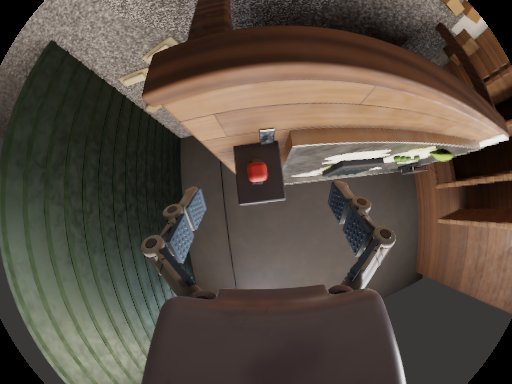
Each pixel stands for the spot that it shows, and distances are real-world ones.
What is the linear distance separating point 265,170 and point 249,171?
0.076 feet

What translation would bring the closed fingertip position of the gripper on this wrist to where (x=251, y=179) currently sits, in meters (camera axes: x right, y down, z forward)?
(-0.015, -0.021, 0.107)

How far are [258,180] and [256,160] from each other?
39 mm

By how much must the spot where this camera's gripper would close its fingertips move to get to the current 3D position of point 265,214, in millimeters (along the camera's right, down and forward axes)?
(84, 217, 1532)

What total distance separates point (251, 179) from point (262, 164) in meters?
0.027

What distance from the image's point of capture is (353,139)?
0.298 m

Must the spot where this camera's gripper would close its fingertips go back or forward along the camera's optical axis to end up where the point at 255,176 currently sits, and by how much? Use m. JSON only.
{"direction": "forward", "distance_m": 0.104}

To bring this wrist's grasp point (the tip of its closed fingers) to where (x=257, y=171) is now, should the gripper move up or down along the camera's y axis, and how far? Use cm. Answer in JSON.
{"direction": "up", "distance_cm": 3.2}

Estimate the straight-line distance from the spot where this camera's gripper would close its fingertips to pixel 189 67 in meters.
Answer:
0.159

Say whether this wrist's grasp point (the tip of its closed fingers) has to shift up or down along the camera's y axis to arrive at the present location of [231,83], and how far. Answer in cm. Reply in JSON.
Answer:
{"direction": "up", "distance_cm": 12.0}

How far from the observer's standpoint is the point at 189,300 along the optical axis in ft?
0.148

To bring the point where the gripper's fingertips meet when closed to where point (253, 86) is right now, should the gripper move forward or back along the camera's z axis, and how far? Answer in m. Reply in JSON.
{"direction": "forward", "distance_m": 0.031}

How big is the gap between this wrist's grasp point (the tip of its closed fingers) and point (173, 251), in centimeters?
8.3

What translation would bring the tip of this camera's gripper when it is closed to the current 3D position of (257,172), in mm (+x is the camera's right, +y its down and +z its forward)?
(-7, -30, 104)

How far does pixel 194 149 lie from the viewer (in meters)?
1.758

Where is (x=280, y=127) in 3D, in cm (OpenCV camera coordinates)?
(4.4, -11.6, 29.4)

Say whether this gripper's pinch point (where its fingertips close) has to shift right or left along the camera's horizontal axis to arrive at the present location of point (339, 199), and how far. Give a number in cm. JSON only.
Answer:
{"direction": "right", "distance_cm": 5.2}

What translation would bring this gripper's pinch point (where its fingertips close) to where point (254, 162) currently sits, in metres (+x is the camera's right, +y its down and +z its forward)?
(-0.011, -0.049, 0.129)

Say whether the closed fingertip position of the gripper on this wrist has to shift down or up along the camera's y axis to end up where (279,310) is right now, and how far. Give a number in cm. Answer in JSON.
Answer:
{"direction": "down", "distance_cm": 3.1}

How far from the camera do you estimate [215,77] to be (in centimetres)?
14.5
